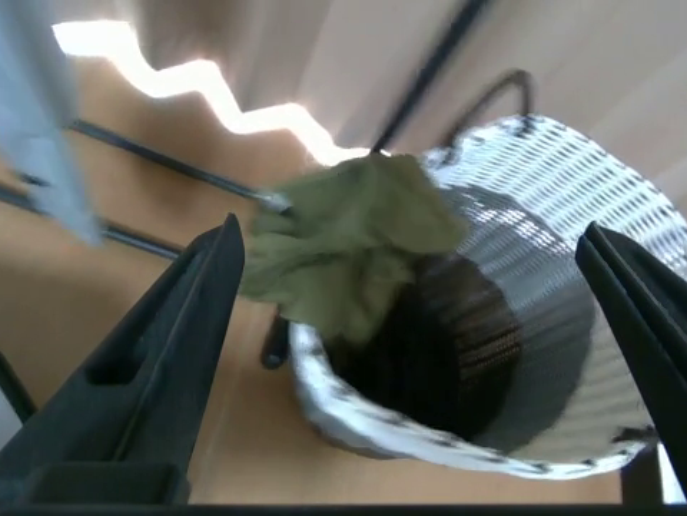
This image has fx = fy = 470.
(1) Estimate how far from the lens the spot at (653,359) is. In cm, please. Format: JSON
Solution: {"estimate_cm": 10.1}
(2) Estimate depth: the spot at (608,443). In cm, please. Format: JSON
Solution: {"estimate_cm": 40.5}
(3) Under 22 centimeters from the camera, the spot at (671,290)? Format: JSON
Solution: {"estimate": true}
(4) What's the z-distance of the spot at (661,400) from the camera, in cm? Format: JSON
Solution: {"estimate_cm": 9.9}
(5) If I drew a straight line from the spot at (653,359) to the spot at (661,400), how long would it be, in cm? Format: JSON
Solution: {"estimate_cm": 0.9}
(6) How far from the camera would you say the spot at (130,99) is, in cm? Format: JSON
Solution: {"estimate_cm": 81.2}
